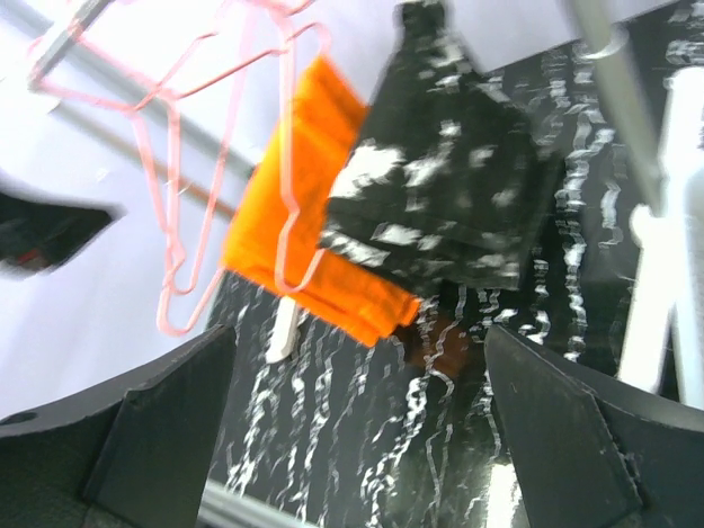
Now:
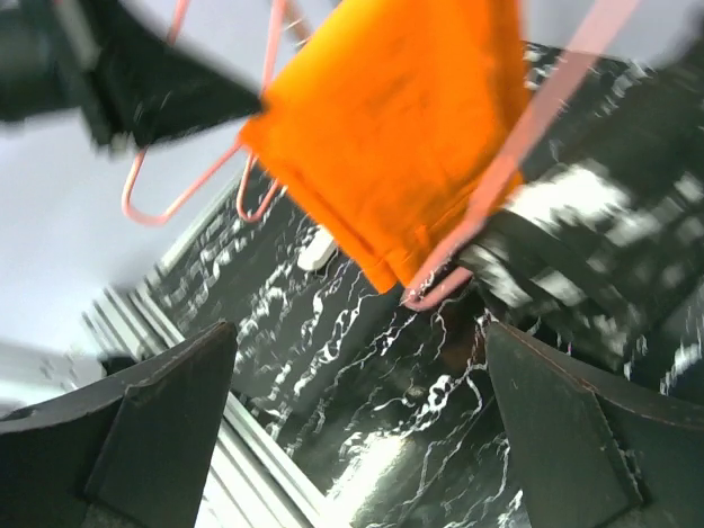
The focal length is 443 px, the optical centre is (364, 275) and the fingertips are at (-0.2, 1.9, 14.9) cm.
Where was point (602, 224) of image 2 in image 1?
[394, 176]
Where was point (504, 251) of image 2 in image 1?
[335, 223]
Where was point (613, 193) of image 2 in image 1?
[390, 152]
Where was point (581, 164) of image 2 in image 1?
[361, 145]
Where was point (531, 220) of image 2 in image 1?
[342, 195]
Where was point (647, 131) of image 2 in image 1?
[391, 105]
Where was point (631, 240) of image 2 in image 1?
[424, 178]
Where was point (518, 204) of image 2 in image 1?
[333, 191]
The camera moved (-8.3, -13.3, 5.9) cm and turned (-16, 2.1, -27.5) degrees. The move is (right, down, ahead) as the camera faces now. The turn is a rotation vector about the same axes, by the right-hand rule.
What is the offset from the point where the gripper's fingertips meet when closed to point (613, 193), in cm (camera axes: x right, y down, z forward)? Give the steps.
Same point in image 1: (390, 152)
Lens distortion: small
Corrected for the turn = (390, 152) rotated by (16, -2.1, 27.5) degrees = (468, 36)
Disparity in y = 36 − 193 = -157 px
Pixels from centre = 36 − 275 = -239 px
Depth = (focal length × move down − pixels from centre × move ahead) ÷ disparity = (443 × (-13.3) − (-239) × 5.9) ÷ (-157) = (-5891.9 − (-1410.1)) ÷ (-157) = -4481.8 ÷ (-157) = 28.5 cm
Right of the camera ≈ 16.2 cm
Down from the camera ≈ -5.3 cm
From the fingertips = (right, down, depth) − fingertips = (16.2, -5.3, 28.5) − (-0.2, 1.9, 14.9) = (16.4, -7.2, 13.6) cm
Between the fingers? no
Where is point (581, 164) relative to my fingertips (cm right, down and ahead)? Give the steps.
Same point in image 1: (361, 145)
Lens distortion: small
Corrected for the turn = (361, 145) rotated by (16, -2.1, 27.5) degrees = (444, 12)
Disparity in y = 12 − 164 = -152 px
Pixels from centre = 12 − 275 = -263 px
Depth = (focal length × move down − pixels from centre × move ahead) ÷ disparity = (443 × (-13.3) − (-263) × 5.9) ÷ (-152) = (-5891.9 − (-1551.7)) ÷ (-152) = -4340.2 ÷ (-152) = 28.6 cm
Right of the camera ≈ 14.2 cm
Down from the camera ≈ -7.2 cm
From the fingertips = (right, down, depth) − fingertips = (14.2, -7.2, 28.6) − (-0.2, 1.9, 14.9) = (14.4, -9.1, 13.7) cm
Between the fingers? no
